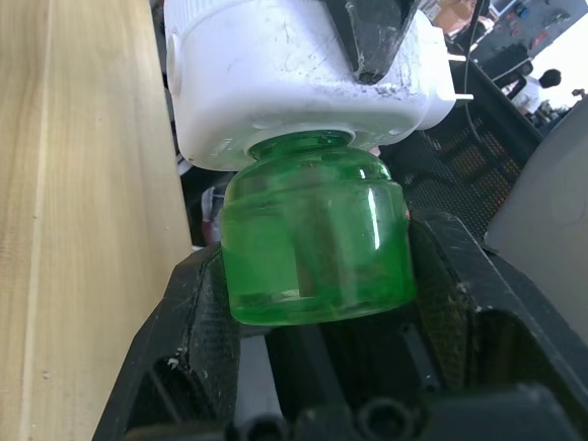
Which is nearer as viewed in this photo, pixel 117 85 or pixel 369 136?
pixel 369 136

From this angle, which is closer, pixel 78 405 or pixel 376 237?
pixel 376 237

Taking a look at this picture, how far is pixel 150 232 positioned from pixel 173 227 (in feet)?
0.06

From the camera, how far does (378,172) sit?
0.09 metres

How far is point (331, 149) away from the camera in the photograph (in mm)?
82

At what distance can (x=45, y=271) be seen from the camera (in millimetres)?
191

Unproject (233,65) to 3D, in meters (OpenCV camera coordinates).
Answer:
(-0.011, -0.028, 0.072)

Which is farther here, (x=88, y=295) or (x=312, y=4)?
(x=88, y=295)

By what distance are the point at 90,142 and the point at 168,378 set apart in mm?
223

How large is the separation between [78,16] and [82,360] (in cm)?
25.0

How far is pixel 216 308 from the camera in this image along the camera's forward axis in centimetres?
8.2

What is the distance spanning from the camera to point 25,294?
7.11 inches

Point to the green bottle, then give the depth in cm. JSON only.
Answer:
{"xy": [315, 238], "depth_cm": 7.7}

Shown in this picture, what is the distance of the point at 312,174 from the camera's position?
0.252ft

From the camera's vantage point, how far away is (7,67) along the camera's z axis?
0.23m

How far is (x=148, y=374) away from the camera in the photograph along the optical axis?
6.2cm

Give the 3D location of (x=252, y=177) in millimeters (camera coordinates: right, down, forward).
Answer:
(-9, -9, 83)

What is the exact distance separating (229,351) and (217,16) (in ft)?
0.22
